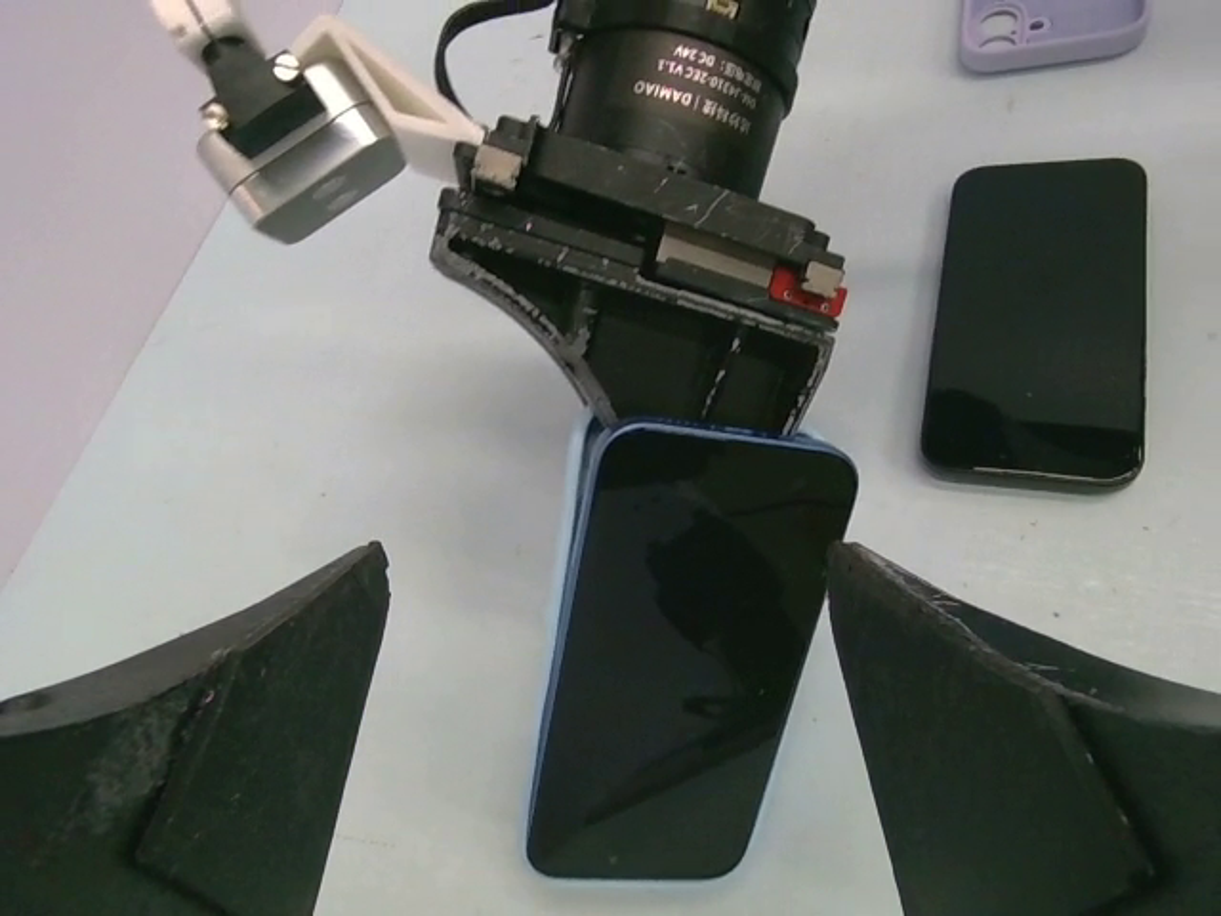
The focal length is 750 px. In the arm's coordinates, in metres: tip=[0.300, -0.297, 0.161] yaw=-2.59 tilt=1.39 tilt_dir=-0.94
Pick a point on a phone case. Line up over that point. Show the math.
Phone case: at (1006, 33)
Going straight down, the gripper lands at: (689, 619)
Gap right in the image ≈ 0.143 m
Gap up in the image ≈ 0.286 m
Image right, in the arm's axes = (cos(yaw), sin(yaw)) = (cos(-2.59), sin(-2.59)) = (-0.852, -0.524)
Image up, in the arm's axes = (-sin(yaw), cos(yaw)) = (0.524, -0.852)
Move = gap right × image right + gap up × image up = 0.143 × (-0.852, -0.524) + 0.286 × (0.524, -0.852) = (0.028, -0.319) m
Target = tip + move = (0.300, -0.297) + (0.028, -0.319) = (0.328, -0.616) m
Length of the move = √(0.028² + (-0.319)²) = 0.320 m
Lined up already (within 0.02 m)? 0.320 ≥ 0.02, so no
